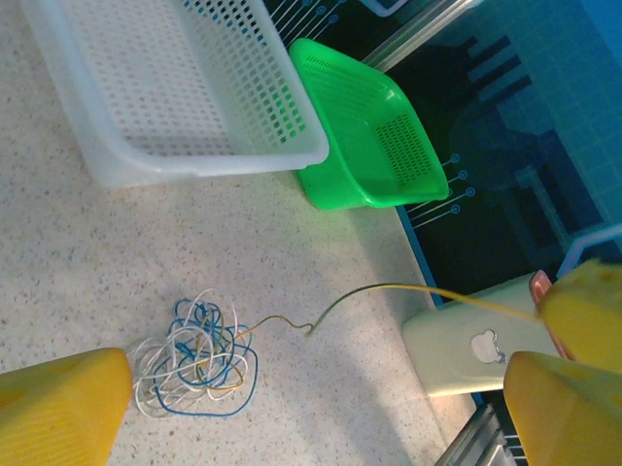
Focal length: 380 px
> Tell me the sideways distance I'd have to cover to line up with the white basket at pixel (178, 89). Roughly is fine.
165 millimeters to the left
> Along the gripper's forward direction, how far do the fingertips have left to the white basket at pixel (178, 89)? Roughly is fine.
approx. 400 millimeters
> In the wrist camera's image, what's the vertical gap between the white basket at pixel (178, 89) and the gripper's pointing direction? Roughly is fine.
21 millimeters up
